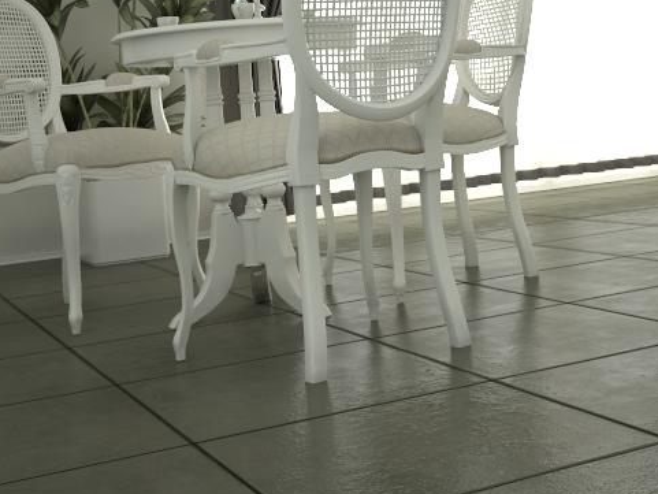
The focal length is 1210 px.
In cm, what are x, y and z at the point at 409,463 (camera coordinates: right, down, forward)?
(13, 34, 202)

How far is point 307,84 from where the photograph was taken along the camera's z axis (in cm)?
259

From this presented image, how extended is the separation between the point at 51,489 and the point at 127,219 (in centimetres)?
327

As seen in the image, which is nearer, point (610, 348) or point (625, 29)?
point (610, 348)

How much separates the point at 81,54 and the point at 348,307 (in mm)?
2708

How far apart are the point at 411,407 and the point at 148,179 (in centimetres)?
316

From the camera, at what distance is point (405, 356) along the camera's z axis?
9.30ft

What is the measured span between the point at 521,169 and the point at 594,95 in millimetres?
611

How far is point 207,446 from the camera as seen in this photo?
2.26 m

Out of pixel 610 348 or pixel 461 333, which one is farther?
pixel 461 333

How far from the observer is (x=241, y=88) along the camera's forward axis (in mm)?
3644

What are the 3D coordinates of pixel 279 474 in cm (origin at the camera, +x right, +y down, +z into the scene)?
(-7, 35, 204)

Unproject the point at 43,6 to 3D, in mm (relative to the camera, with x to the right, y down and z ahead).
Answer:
(-1210, -1017, 5182)

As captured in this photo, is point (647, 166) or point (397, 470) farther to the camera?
point (647, 166)

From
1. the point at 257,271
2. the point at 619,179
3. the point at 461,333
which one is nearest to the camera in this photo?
the point at 461,333

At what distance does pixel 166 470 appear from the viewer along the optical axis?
2.14m

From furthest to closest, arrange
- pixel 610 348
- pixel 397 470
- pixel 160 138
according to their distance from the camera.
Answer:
pixel 160 138 > pixel 610 348 > pixel 397 470

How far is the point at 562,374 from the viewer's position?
2497 mm

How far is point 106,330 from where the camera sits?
3624 millimetres

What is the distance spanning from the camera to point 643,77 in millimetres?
6842

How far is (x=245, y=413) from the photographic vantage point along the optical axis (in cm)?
246

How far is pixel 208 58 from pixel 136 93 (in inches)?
112

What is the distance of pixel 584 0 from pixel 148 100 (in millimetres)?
2630
